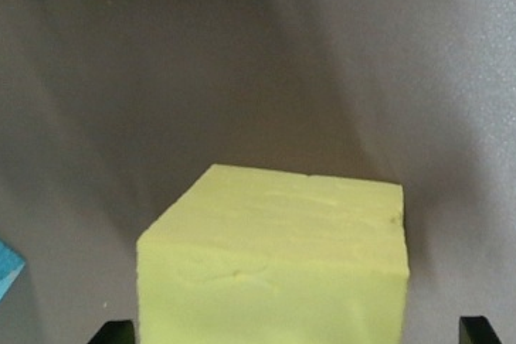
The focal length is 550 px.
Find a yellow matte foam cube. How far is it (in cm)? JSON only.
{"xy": [272, 272], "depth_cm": 11.7}
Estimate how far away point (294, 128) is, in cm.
17.2
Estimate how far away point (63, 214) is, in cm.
18.8
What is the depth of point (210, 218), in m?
0.133
